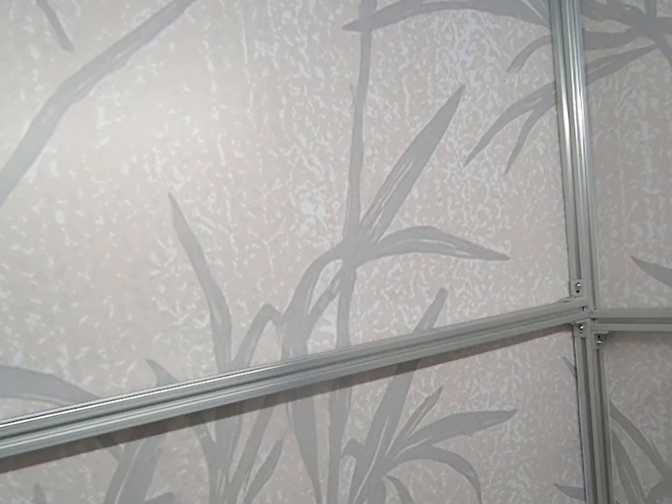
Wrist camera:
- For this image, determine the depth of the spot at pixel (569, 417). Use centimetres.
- 92.9 centimetres
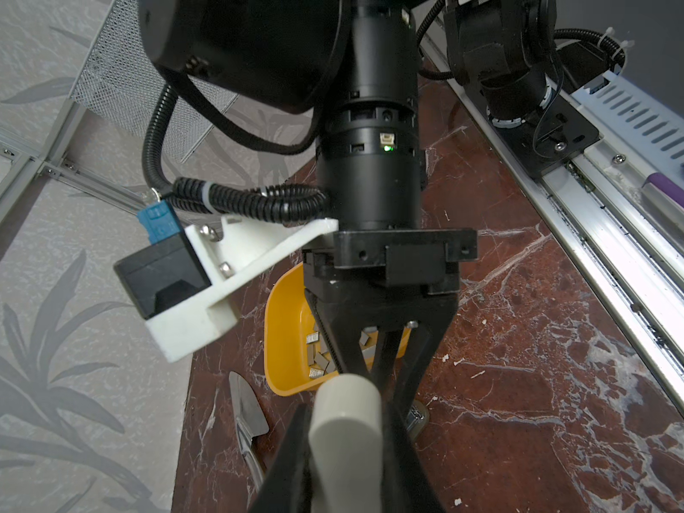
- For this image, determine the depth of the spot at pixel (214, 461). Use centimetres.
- 49.2 centimetres
